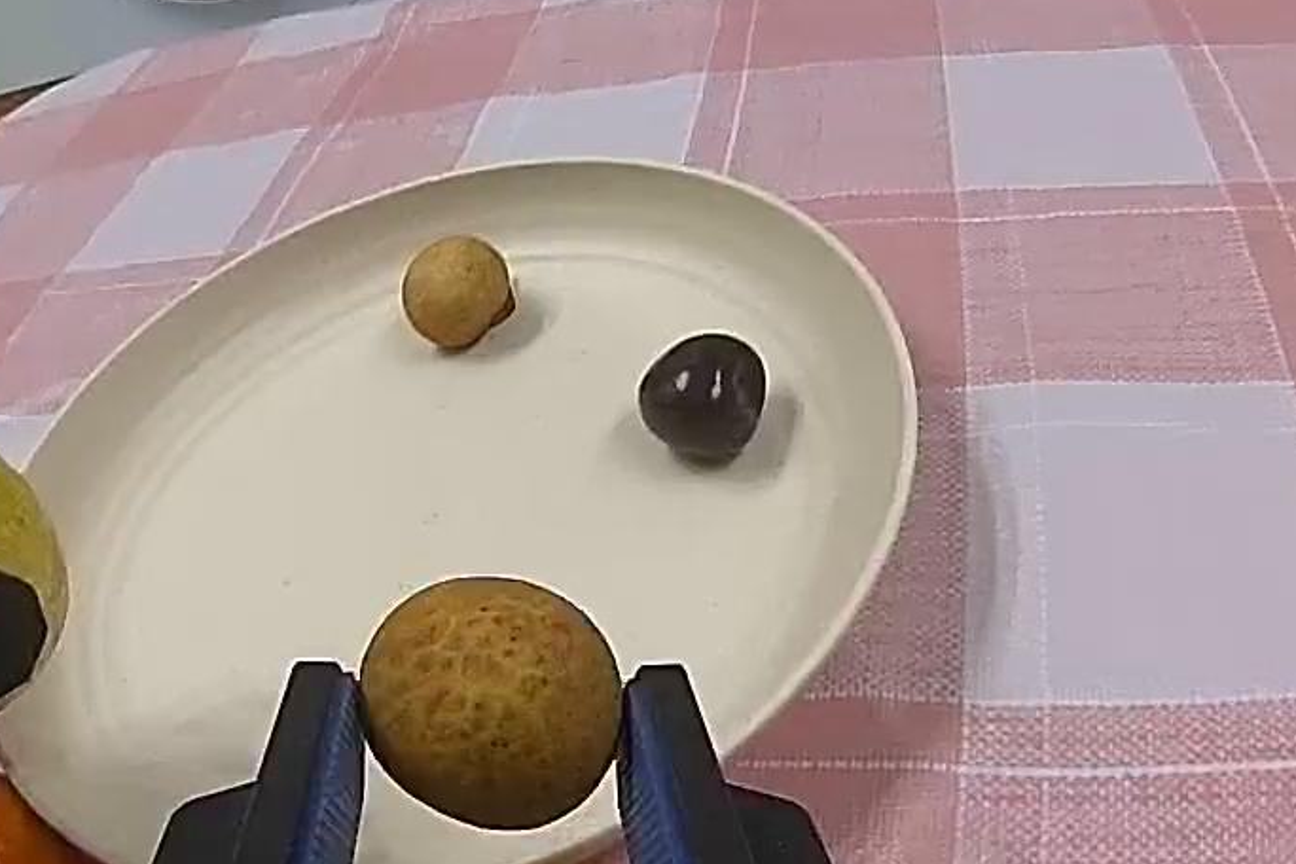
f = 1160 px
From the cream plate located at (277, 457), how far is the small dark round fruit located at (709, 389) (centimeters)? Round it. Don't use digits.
eleven centimetres
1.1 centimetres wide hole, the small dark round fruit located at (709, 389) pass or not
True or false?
false
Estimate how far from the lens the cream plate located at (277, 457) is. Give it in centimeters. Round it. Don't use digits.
twenty-seven centimetres
